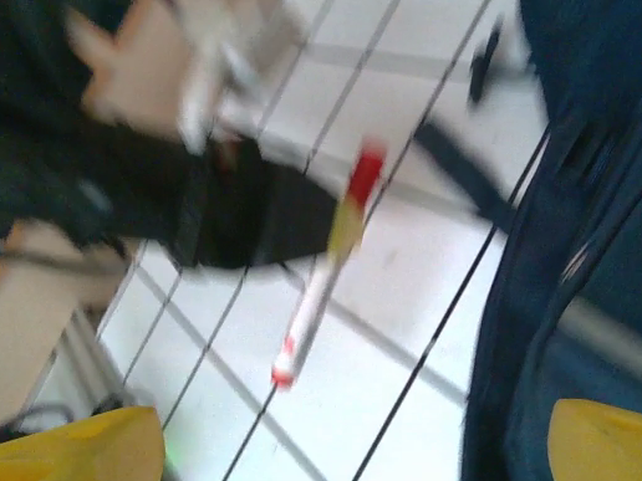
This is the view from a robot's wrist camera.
Prompt: distance from camera to the surface at 525,441?
Response: Depth: 19.1 centimeters.

Prompt: How far is the backpack located at 641,244 from where the picture was taken?
Response: Around 18.1 centimeters.

Prompt: I want the one farther from the camera, the surface at 321,388 or the marker located at 317,281.
Response: That would be the surface at 321,388.

Prompt: Which object, the surface at 633,459 or the surface at 463,105, has more distance to the camera?
Response: My answer is the surface at 463,105.

Prompt: please estimate depth for the surface at 397,61
Response: Its depth is about 41.3 centimeters.

